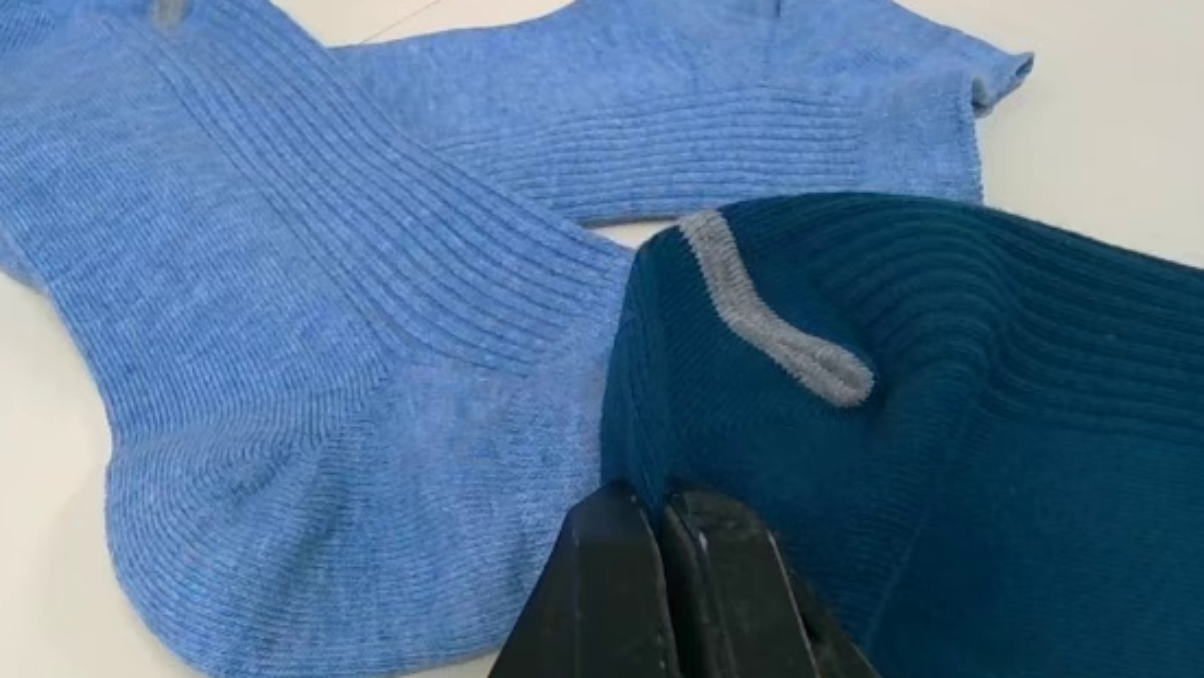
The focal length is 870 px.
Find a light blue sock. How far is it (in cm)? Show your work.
Position in the image: (665, 97)
Opposite edges: (384, 110), (1025, 72)
Span in the image = √((1025 - 384)² + (110 - 72)²) = 642 px
Physical span ≈ 14.0 cm
Depth = focal length × physical span / span in the image = 870 × 14.0 / 642 = 19.0 cm
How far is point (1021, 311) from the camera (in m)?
0.120
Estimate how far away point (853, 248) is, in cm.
11.7
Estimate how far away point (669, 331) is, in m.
0.115
